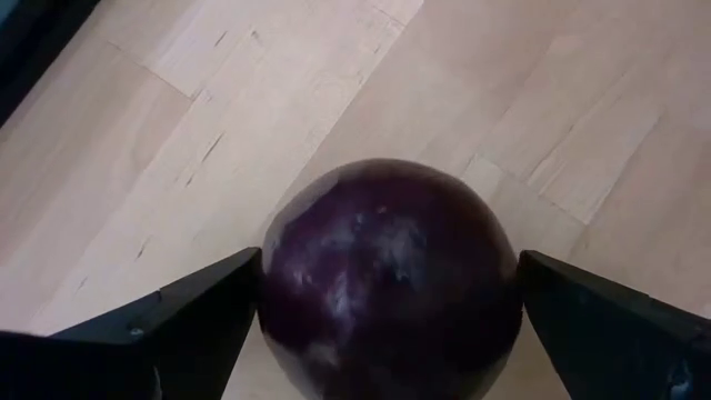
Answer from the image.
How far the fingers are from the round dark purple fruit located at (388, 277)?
The round dark purple fruit located at (388, 277) is 0.037m away.
